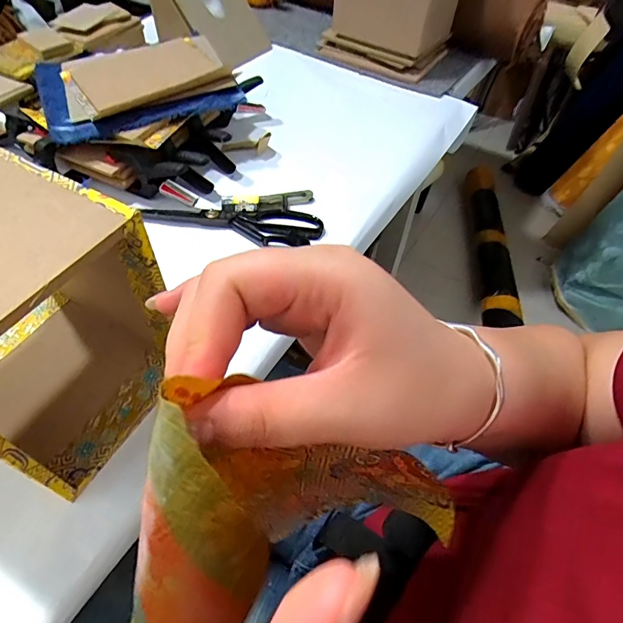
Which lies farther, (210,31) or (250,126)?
(210,31)

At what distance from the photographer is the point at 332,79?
2.682 feet

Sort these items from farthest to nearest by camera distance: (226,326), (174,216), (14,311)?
(174,216)
(14,311)
(226,326)

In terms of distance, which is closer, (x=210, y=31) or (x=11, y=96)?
(x=11, y=96)

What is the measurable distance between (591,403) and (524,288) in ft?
5.29

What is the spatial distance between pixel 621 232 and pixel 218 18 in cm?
116.4

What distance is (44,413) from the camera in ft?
1.18

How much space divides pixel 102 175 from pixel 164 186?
3.13 inches

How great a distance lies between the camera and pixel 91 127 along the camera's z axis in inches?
19.68

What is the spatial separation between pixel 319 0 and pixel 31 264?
99.8cm

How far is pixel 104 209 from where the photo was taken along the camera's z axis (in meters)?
0.26

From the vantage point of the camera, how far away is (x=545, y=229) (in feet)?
5.24

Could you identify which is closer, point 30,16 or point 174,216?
point 174,216

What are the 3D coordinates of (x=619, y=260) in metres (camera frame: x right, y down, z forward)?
(0.868, -0.143, 1.191)

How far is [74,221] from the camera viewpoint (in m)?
0.25

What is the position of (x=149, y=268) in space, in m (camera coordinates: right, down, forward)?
(-0.111, -0.029, 0.291)

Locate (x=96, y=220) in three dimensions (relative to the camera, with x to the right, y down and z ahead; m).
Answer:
(-0.129, -0.055, 0.254)

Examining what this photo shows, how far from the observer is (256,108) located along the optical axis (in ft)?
2.13

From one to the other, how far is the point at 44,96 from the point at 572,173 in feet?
5.45

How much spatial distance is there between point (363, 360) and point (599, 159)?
168.3 centimetres

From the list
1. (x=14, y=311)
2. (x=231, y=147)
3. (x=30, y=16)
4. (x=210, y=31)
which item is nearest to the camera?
(x=14, y=311)

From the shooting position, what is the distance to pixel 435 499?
0.26 meters

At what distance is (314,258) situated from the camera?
14.6 cm
